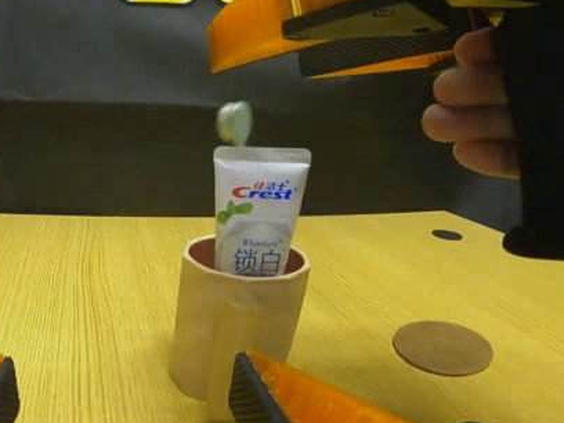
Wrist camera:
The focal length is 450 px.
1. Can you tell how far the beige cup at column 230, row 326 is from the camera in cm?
approximately 20.3 cm
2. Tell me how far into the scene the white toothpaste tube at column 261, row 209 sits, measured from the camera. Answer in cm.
approximately 20.5 cm
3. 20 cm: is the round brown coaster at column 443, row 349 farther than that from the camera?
yes
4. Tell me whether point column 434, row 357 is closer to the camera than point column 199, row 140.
yes
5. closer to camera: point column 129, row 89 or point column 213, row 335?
point column 213, row 335
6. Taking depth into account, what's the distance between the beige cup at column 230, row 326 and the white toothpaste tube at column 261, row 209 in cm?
approximately 6.4 cm
